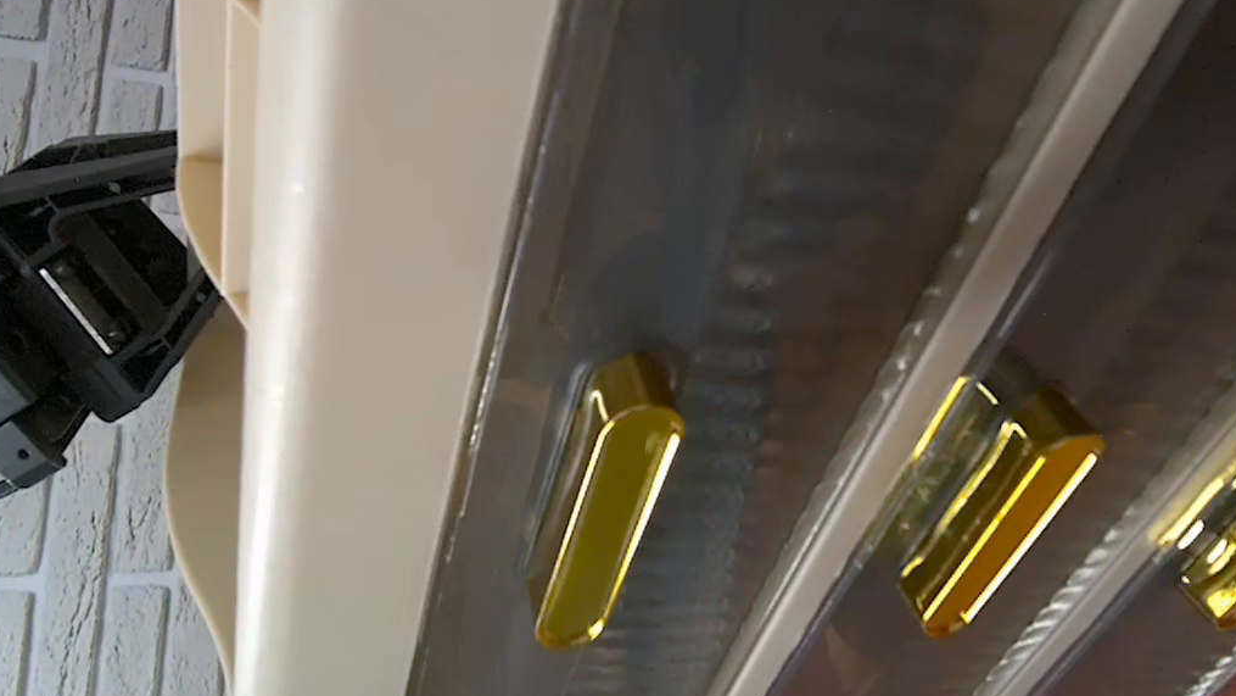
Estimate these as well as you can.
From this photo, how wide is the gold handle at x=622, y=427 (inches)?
The gold handle at x=622, y=427: about 0.6 in.
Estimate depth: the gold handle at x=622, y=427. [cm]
It's about 11.3 cm away.
